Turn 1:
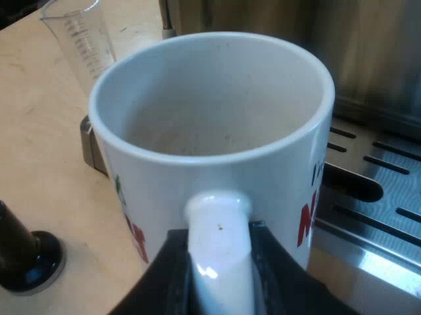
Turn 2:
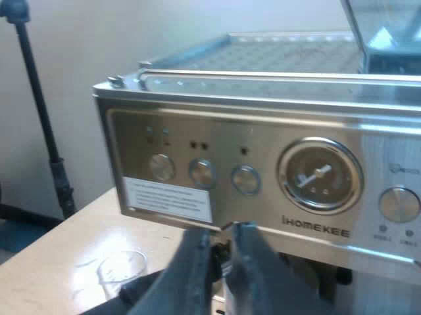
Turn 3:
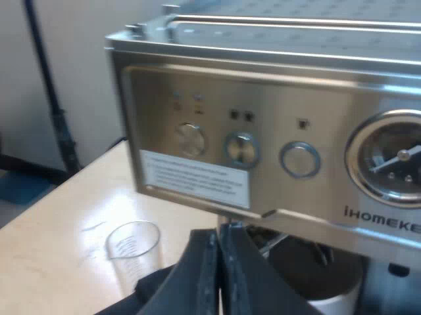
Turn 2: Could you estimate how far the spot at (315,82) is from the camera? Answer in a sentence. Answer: The spot at (315,82) is at a depth of 24.2 cm.
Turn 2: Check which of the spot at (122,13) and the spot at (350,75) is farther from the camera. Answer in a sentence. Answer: Depth comparison of the spot at (122,13) and the spot at (350,75): the farther is the spot at (122,13).
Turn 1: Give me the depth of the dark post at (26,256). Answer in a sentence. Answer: The camera sees the dark post at (26,256) at a depth of 29.0 cm.
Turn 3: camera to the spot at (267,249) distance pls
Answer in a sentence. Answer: Relative to the camera, the spot at (267,249) sits at a depth of 25.6 cm.
